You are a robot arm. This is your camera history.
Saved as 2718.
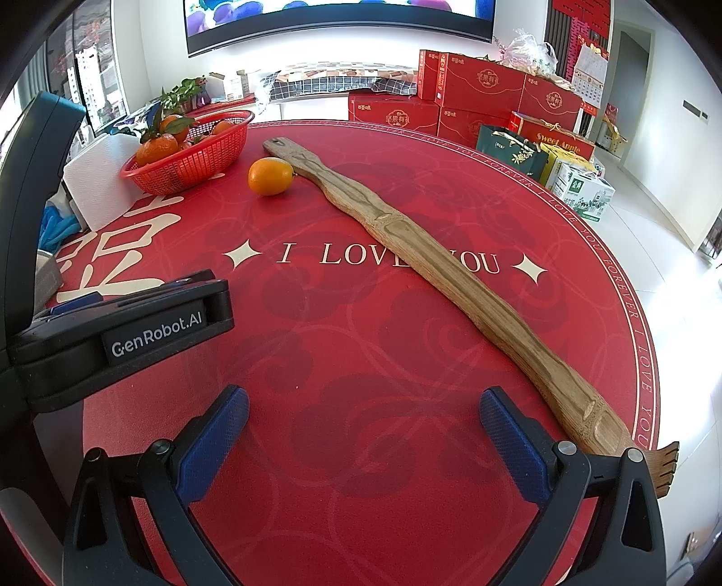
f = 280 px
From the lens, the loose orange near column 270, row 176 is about 19.0 cm away.
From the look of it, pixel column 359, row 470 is 9.6 cm from the camera.
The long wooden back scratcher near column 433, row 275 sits 14.7 cm from the camera.
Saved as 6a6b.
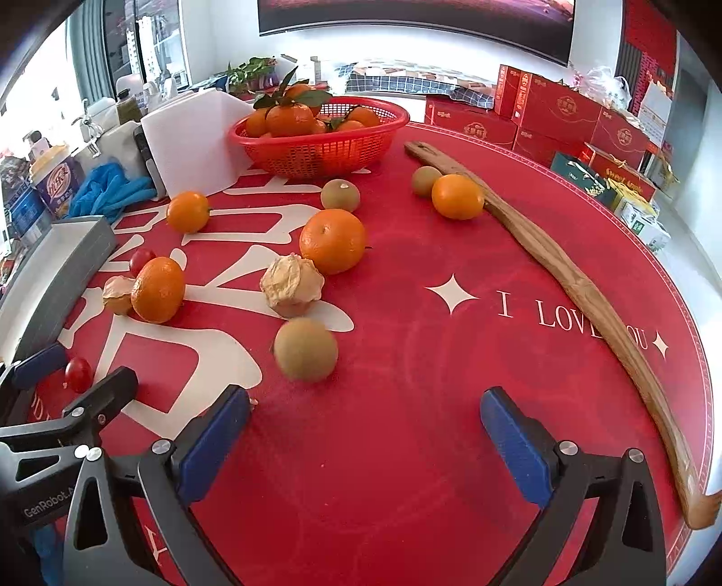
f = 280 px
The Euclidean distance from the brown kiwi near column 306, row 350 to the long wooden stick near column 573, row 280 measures 17.0 cm.
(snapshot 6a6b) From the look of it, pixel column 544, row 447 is 6.4 cm from the camera.
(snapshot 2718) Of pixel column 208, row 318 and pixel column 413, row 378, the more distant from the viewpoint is pixel column 413, row 378.
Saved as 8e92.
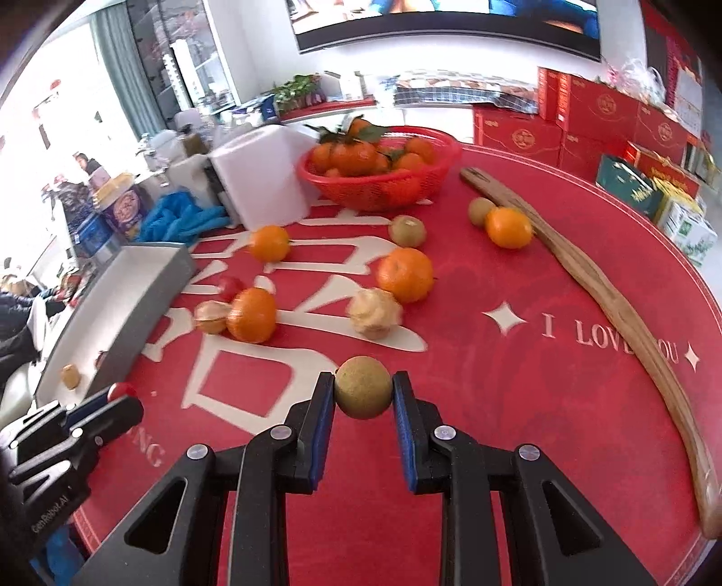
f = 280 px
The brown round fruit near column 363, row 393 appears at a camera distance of 10.6 cm.
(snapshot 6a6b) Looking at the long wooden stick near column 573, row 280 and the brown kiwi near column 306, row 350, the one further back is the long wooden stick.
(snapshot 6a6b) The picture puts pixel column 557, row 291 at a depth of 15.1 cm.
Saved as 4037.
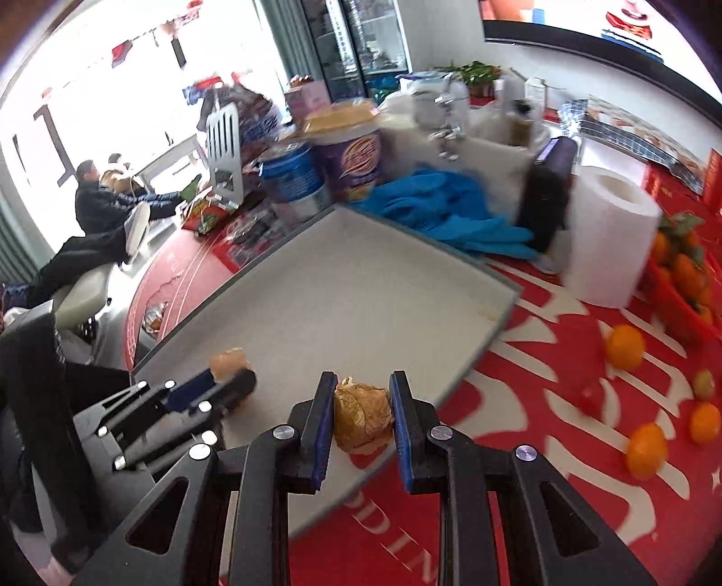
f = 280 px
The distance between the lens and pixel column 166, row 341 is 21.7 cm.
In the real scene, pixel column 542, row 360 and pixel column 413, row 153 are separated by 22.9 cm, point to point.
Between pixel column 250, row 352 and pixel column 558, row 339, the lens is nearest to pixel column 558, row 339.
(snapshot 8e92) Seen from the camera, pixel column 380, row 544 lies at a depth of 9.9 cm.
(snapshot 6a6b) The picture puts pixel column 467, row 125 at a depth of 99.5 cm.
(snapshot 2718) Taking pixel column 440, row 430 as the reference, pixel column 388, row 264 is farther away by 5.6 cm.
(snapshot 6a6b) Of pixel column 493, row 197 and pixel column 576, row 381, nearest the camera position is pixel column 576, row 381.
